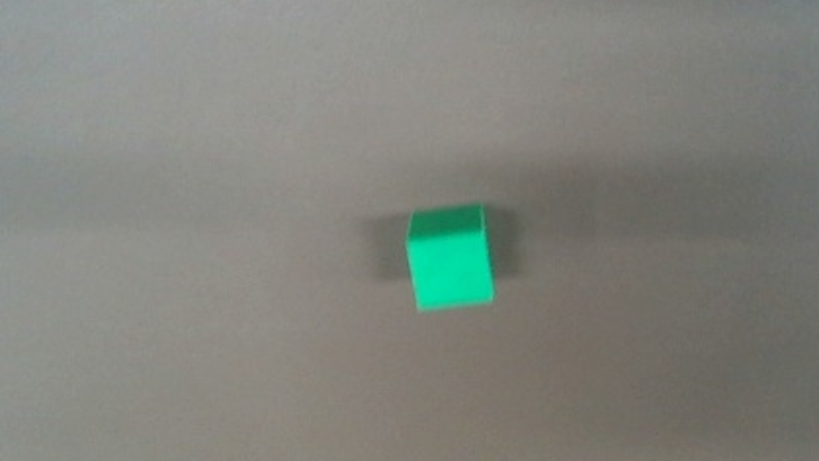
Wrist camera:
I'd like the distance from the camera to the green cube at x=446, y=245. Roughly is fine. 12 in
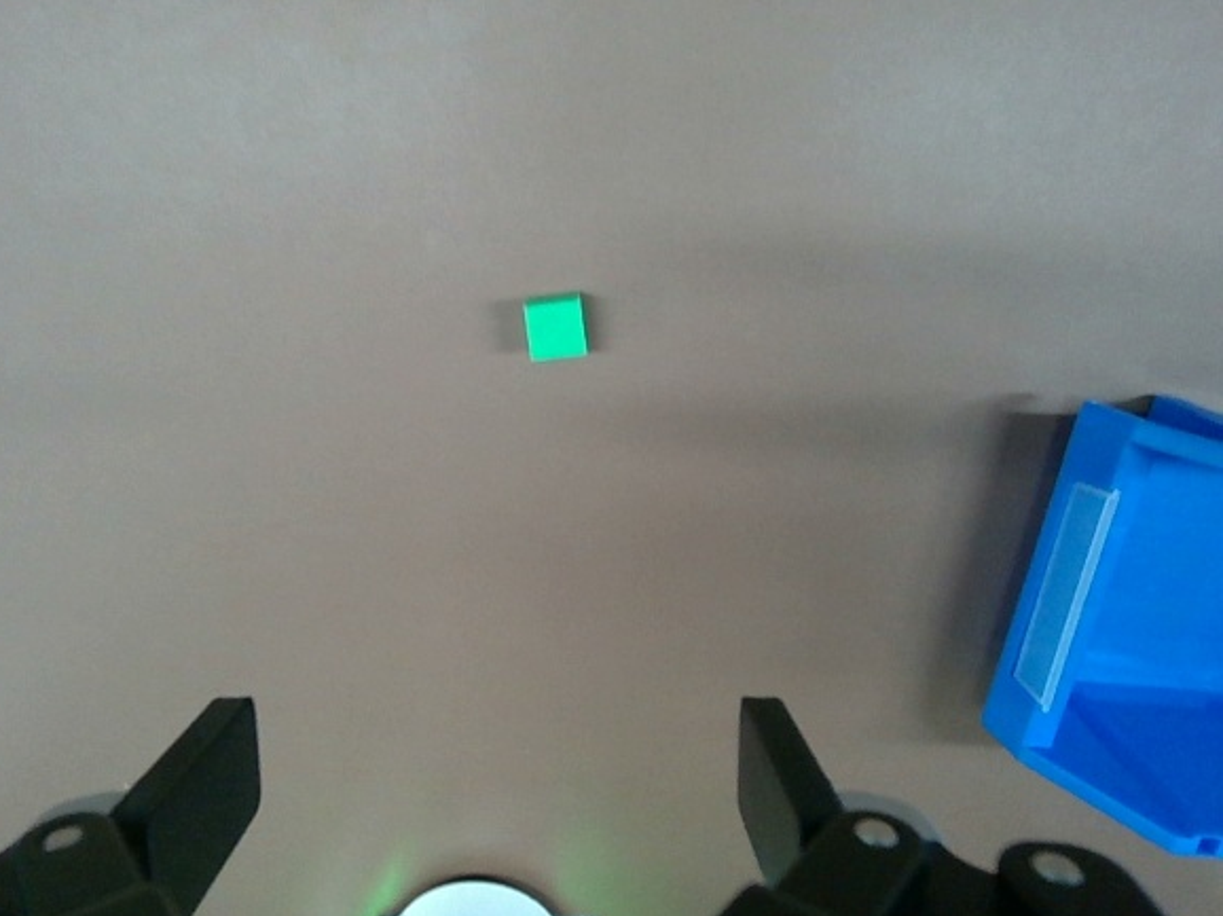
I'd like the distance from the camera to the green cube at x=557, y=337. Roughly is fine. 19 in
